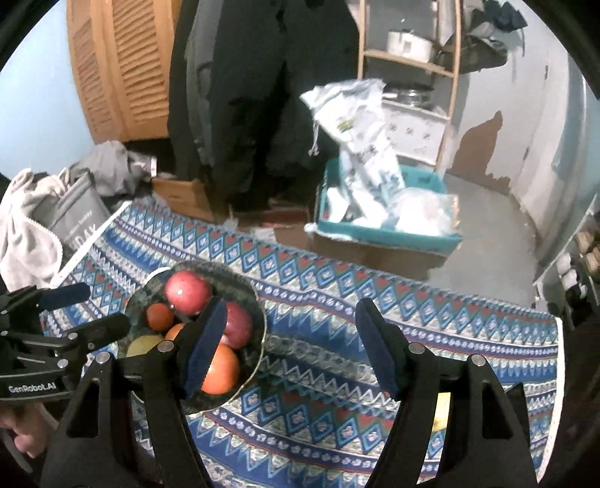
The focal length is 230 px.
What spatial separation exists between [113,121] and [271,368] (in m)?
1.098

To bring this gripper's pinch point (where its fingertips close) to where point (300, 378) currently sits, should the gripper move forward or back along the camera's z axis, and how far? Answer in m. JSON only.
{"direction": "forward", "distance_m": 0.122}

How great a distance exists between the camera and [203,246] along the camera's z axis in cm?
42.0

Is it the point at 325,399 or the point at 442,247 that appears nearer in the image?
the point at 325,399

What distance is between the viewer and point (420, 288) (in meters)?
0.325

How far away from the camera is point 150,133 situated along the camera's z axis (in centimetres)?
68.9

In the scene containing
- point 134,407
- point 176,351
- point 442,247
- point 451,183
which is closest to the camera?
point 176,351

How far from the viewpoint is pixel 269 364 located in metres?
0.268

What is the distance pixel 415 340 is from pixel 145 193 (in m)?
1.064

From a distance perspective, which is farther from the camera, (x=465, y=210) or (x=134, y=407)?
(x=465, y=210)

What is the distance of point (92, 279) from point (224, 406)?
390 millimetres

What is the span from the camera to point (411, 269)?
52.4 centimetres

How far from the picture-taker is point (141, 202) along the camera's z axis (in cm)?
82.3

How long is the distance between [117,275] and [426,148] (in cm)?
87.5

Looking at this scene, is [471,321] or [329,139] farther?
[329,139]

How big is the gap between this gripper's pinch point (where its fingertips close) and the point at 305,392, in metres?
0.184

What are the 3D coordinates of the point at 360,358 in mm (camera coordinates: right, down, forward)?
(95, 157, 276)

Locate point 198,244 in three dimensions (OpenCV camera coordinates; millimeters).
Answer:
(-177, 4, 423)

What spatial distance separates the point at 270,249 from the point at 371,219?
0.836 feet

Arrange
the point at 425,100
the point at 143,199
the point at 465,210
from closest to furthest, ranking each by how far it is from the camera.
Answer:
the point at 425,100, the point at 143,199, the point at 465,210

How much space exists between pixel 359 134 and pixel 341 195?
0.527ft

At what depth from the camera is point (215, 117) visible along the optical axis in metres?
0.455

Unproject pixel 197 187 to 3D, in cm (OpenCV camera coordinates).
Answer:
(-35.5, -21.1, 81.8)

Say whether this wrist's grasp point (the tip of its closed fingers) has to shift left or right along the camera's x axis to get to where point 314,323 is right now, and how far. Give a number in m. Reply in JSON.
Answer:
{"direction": "right", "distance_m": 0.032}

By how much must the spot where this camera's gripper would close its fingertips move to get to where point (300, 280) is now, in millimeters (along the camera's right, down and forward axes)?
(15, 24, 236)

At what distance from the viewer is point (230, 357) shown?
244 millimetres

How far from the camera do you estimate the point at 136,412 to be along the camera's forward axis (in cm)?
20.6
